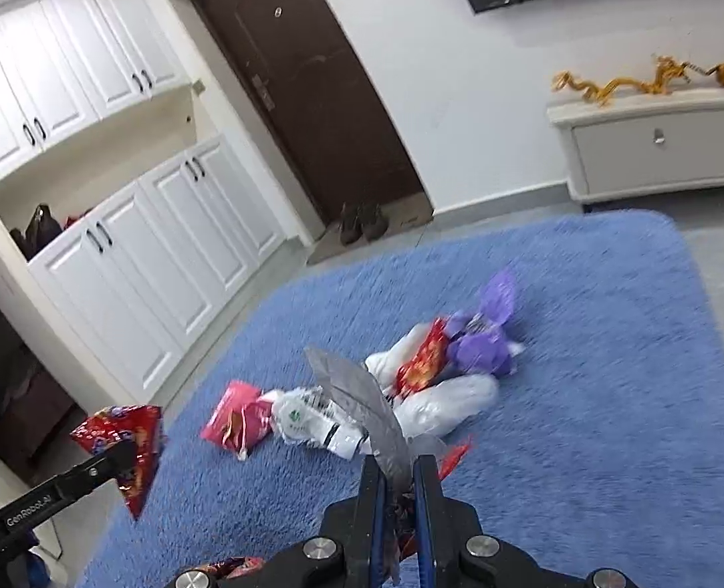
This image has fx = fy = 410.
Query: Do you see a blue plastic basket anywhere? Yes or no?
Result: no
Query: quick check: the blue rug at (605, 433) or the spot at pixel (96, 306) closer to cam?
Result: the blue rug at (605, 433)
